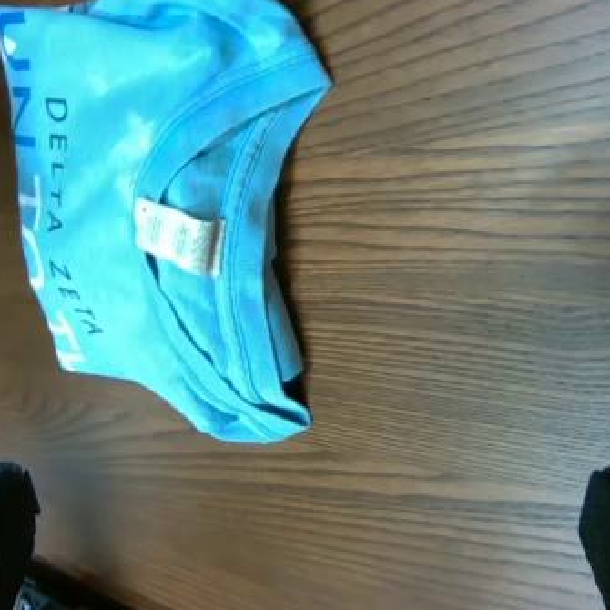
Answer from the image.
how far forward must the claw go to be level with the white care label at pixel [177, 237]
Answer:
0.193 m
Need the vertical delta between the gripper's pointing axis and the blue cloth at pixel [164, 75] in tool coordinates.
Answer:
0.044 m up
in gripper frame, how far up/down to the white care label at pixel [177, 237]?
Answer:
0.028 m down
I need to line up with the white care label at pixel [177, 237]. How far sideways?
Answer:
0.063 m left
